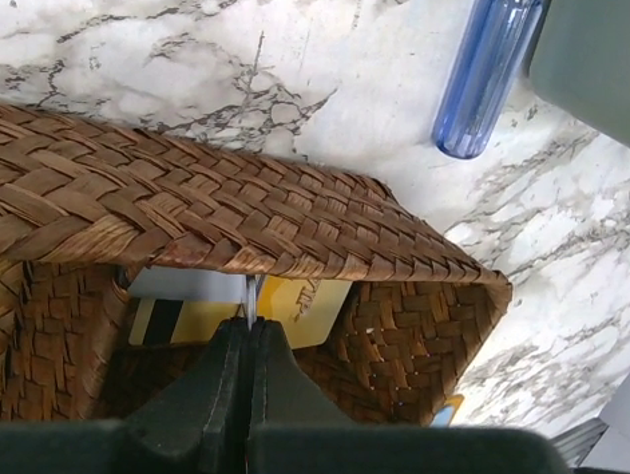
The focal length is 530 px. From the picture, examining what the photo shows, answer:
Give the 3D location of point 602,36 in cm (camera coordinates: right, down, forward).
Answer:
(11.4, -7.9, 22.0)

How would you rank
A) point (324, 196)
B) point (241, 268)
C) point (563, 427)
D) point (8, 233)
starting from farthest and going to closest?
point (563, 427) > point (324, 196) > point (241, 268) > point (8, 233)

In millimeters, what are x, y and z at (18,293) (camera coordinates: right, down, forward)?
(-102, 19, 172)

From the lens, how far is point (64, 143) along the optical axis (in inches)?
5.31

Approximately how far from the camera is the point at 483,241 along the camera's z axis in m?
0.327

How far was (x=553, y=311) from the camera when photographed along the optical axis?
446mm

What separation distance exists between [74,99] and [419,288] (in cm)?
15.5

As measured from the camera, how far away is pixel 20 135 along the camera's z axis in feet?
0.420

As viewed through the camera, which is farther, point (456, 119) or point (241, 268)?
point (456, 119)

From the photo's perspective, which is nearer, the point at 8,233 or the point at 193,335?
the point at 8,233

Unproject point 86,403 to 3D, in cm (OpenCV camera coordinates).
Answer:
(-5.6, 4.1, 12.2)

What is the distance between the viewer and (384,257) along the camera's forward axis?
163mm

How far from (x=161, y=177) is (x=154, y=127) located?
0.128ft

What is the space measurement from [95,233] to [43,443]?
0.253 feet

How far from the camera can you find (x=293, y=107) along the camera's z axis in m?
0.200

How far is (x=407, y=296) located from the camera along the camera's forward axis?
9.29 inches

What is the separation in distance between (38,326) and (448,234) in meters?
0.220

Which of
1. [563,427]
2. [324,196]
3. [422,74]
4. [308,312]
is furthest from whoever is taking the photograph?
[563,427]

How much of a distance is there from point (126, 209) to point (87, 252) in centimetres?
2.2

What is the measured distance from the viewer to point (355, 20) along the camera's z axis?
0.196 metres

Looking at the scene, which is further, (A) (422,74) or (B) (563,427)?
(B) (563,427)

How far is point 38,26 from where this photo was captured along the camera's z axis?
0.458ft
